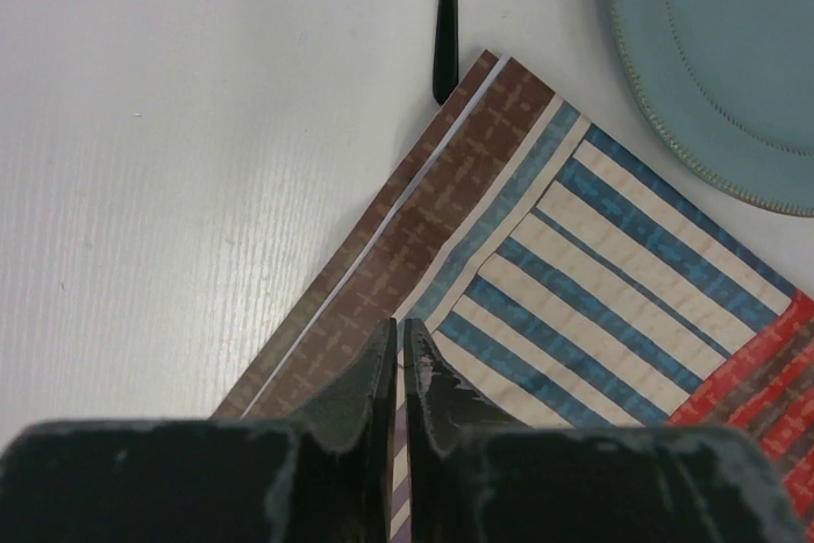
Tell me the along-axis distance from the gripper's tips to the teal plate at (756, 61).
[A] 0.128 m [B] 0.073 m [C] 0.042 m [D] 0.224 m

[A] 0.128 m

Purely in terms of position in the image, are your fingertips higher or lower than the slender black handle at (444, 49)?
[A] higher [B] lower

[B] lower

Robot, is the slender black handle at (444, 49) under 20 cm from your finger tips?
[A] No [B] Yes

[B] Yes

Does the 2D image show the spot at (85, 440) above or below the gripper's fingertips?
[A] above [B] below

[B] below

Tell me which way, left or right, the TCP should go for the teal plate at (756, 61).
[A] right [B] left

[A] right

